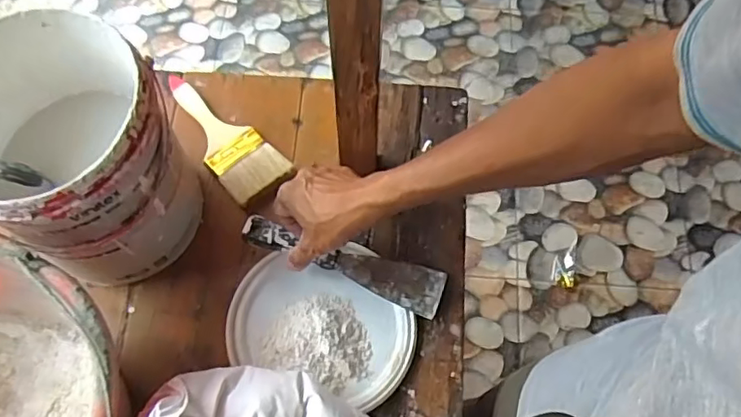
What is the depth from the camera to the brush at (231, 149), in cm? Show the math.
Opposite edges: (168, 77), (283, 181)
Physical size across the line of sight ≈ 17.1 cm
Size in pixels = √((283 − 168)² + (181 − 77)²) = 155 px
Focal length ≈ 580 px
Distance from the camera = focal length × physical size / size in pixels = 580 × 17.1 / 155 = 64.0 cm
